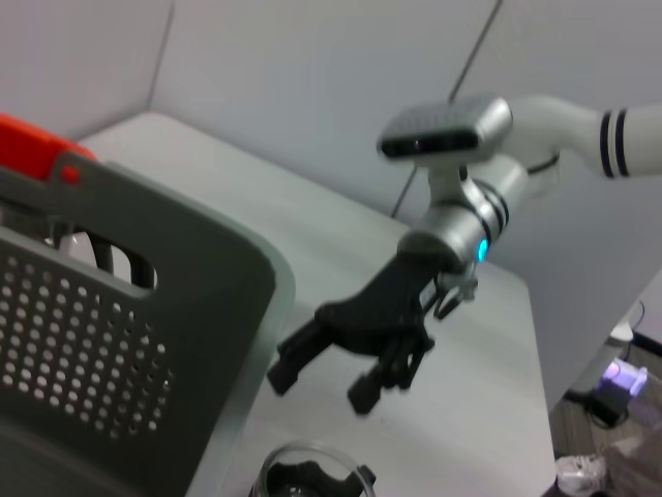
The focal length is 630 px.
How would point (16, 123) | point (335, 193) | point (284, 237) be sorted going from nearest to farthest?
point (16, 123) < point (284, 237) < point (335, 193)

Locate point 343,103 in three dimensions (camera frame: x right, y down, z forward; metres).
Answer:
(0.027, -0.205, 0.862)

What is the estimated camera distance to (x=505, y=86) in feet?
2.684

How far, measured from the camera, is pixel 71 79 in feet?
2.231

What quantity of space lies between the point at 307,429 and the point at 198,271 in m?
0.216

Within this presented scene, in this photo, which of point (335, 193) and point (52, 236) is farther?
point (335, 193)

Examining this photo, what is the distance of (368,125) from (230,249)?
0.598 meters

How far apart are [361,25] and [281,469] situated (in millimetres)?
596

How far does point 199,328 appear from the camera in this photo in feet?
1.083

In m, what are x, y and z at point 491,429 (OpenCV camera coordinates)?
(0.152, 0.160, 0.575)

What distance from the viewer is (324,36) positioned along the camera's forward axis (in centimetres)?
82.7

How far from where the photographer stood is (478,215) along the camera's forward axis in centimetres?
45.2

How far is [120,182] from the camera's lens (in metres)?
0.311

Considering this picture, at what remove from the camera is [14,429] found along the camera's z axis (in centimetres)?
38.3

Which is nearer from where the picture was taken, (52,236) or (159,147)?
(52,236)

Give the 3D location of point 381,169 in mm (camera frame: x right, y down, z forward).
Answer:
(81, -119, 895)

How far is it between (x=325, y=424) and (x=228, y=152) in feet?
1.595

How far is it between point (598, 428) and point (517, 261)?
1466 mm

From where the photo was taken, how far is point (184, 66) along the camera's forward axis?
2.885 feet

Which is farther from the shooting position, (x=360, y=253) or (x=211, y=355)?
(x=360, y=253)

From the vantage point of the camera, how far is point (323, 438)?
1.589 ft

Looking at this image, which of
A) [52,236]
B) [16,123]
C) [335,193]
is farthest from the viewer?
[335,193]

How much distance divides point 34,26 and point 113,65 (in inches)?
7.42
